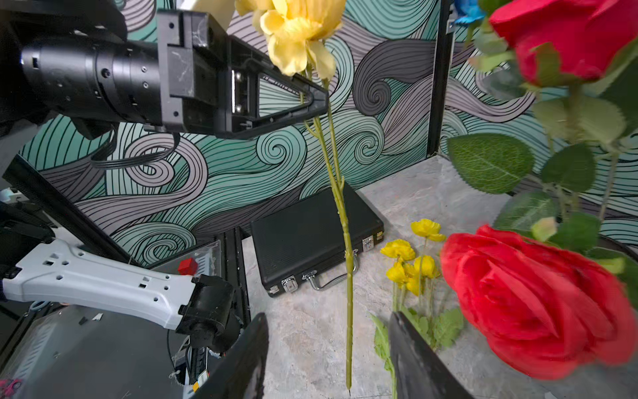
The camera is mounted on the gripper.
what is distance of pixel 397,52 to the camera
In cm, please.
63.4 cm

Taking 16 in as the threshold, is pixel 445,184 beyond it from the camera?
Yes

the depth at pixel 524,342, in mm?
118 mm

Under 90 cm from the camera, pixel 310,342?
Yes

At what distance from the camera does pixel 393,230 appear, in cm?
58.5 cm

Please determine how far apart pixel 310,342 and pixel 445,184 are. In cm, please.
55.9 cm

